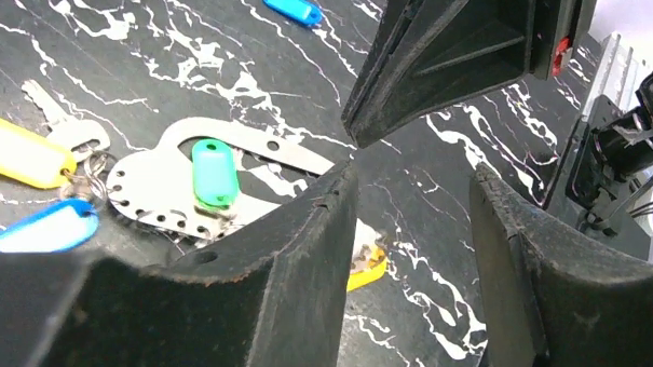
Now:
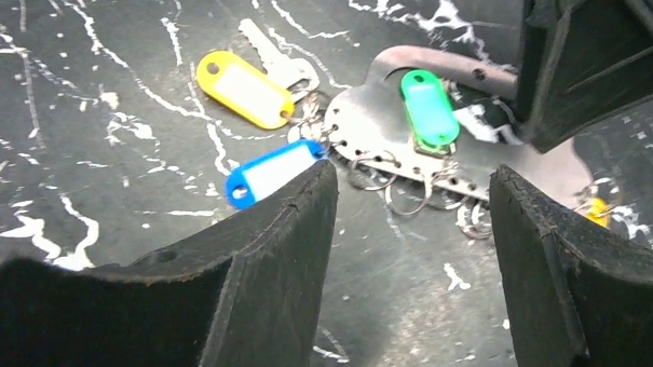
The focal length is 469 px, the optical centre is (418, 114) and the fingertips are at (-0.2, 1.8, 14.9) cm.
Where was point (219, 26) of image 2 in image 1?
out of view
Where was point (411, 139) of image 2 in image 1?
[193, 200]
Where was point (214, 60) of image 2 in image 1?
out of view
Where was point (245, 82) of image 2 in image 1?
[17, 145]
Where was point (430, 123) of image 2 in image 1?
[212, 186]
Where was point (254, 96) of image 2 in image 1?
[28, 158]
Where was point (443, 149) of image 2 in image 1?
[220, 209]
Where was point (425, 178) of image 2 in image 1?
[209, 236]
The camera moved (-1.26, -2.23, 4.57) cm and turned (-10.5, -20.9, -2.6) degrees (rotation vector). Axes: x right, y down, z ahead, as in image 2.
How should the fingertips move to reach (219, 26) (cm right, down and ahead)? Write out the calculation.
Same point in image 1: out of view, so can't triangulate
Depth ~ 24.1 cm
Right of the camera = (x - centre x) * depth / focal length = (219 - 418) * 24.1 / 469 = -10.2 cm
Down from the camera = (y - centre y) * depth / focal length = (26 - 114) * 24.1 / 469 = -4.5 cm
Offset = (right, down, depth) - fingertips = (-10.2, -4.5, 24.1) - (-0.2, 1.8, 14.9) = (-10.0, -6.3, 9.2) cm
Is that point where the fingertips would close? no
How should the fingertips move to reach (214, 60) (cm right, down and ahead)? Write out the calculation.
Same point in image 1: out of view, so can't triangulate
Depth ~ 22.7 cm
Right of the camera = (x - centre x) * depth / focal length = (214 - 418) * 22.7 / 469 = -9.9 cm
Down from the camera = (y - centre y) * depth / focal length = (60 - 114) * 22.7 / 469 = -2.6 cm
Offset = (right, down, depth) - fingertips = (-9.9, -2.6, 22.7) - (-0.2, 1.8, 14.9) = (-9.7, -4.4, 7.8) cm
Is that point where the fingertips would close? no
